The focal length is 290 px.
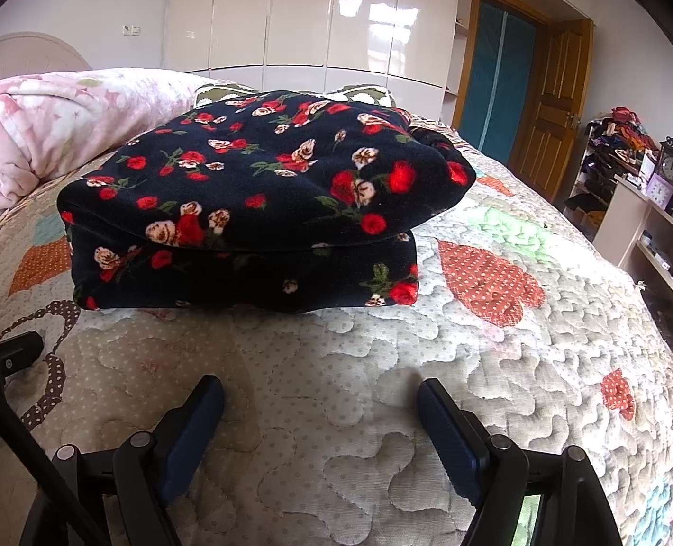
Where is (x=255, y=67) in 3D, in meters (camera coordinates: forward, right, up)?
(1.656, -0.550, 1.499)

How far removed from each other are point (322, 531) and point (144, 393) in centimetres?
10.3

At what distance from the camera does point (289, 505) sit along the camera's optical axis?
8.6cm

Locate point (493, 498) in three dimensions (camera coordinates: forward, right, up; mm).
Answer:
(47, 39, -53)

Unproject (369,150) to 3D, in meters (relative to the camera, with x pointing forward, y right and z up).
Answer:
(0.127, 0.016, 0.057)

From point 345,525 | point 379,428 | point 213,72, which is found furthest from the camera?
point 213,72

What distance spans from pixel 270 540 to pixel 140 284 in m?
0.144

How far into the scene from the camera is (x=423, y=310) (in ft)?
0.595

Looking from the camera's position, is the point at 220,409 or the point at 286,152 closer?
the point at 220,409

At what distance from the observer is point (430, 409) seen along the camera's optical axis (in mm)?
106

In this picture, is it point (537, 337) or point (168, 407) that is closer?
point (168, 407)

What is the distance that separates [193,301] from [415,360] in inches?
4.98

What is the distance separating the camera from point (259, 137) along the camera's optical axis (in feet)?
0.590

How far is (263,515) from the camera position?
8.1cm

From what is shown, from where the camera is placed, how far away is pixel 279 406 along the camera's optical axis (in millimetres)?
121

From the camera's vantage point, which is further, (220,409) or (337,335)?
(337,335)

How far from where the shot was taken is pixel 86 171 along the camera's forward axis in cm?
36.9

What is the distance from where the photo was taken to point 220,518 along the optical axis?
7.6 centimetres

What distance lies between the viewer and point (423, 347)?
158 millimetres

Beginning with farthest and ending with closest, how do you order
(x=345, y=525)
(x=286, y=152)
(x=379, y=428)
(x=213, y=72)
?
(x=213, y=72), (x=286, y=152), (x=379, y=428), (x=345, y=525)

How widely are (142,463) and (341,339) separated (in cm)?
11.7

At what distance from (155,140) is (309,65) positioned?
2.061 m

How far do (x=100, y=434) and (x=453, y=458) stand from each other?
0.150 metres
